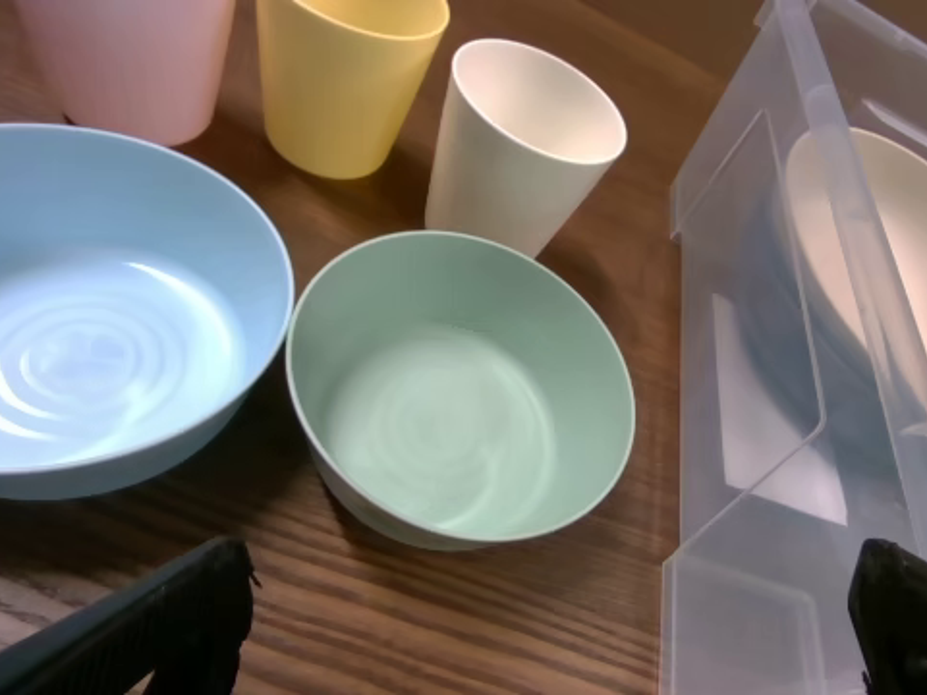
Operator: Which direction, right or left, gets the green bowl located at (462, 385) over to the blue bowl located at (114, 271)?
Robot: left
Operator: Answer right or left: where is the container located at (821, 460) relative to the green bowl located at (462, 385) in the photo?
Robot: right
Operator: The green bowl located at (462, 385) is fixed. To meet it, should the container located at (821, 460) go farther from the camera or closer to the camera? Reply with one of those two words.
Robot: farther
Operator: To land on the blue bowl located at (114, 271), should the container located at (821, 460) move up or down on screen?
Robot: up
